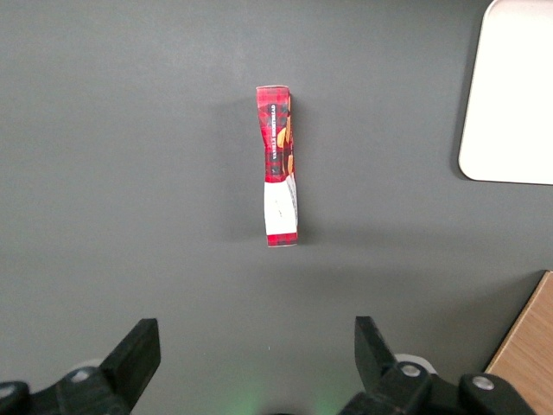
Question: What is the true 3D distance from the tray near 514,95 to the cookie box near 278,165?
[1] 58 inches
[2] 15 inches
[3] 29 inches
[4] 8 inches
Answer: [2]

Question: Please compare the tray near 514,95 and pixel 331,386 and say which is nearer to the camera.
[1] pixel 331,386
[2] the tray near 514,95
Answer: [2]

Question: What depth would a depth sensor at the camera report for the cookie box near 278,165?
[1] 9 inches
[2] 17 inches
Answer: [2]

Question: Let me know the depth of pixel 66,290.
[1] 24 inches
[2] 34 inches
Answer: [1]

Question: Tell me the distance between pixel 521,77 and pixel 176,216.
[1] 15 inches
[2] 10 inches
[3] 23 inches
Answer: [3]

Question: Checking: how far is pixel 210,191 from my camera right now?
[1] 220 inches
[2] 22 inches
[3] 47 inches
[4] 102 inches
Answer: [2]

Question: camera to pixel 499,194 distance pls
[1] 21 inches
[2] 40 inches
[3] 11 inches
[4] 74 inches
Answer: [1]

